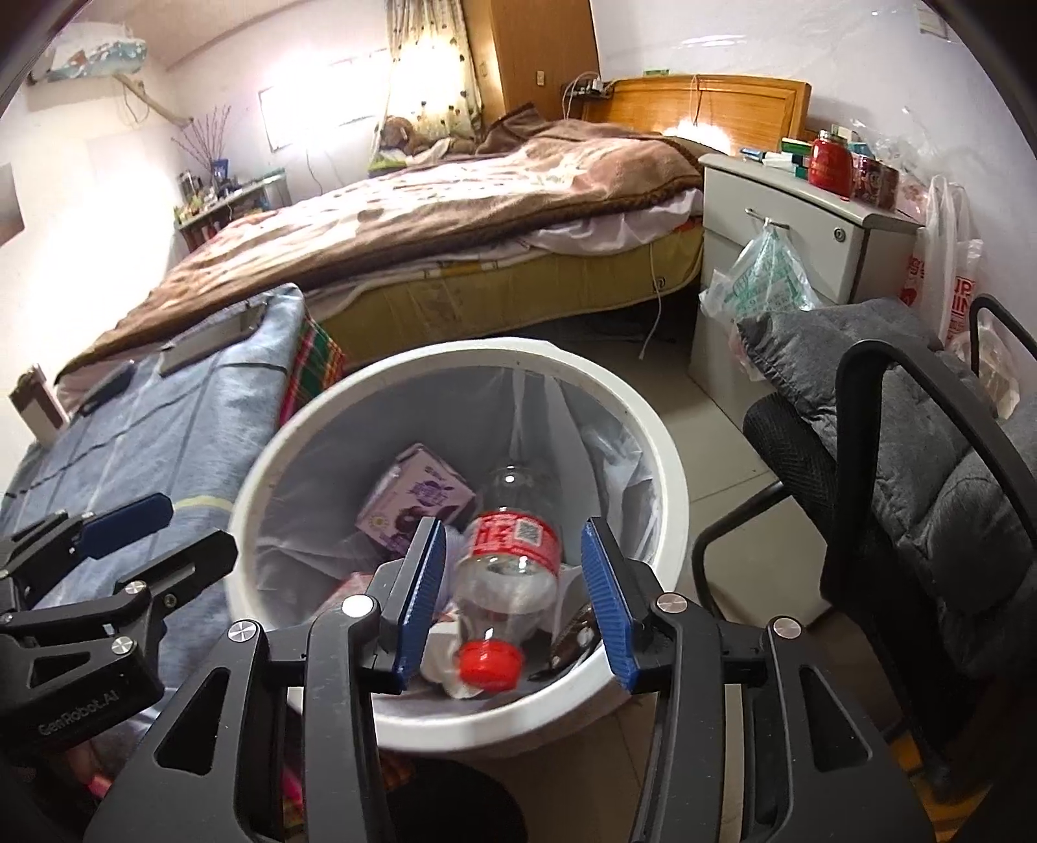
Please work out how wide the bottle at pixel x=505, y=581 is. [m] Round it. around 0.05 meters
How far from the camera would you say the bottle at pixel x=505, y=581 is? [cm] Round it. around 19 centimeters
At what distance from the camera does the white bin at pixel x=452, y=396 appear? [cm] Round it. around 28 centimeters
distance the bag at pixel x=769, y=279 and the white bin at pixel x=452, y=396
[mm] around 581 millimeters
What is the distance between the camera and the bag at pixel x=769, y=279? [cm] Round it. around 53 centimeters
